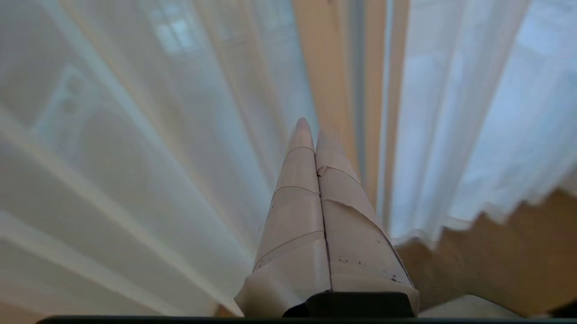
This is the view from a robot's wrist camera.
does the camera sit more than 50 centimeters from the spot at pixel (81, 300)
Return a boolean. true
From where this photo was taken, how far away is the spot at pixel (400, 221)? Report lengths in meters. 1.141 meters
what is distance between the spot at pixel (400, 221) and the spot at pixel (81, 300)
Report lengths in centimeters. 109.9 centimeters
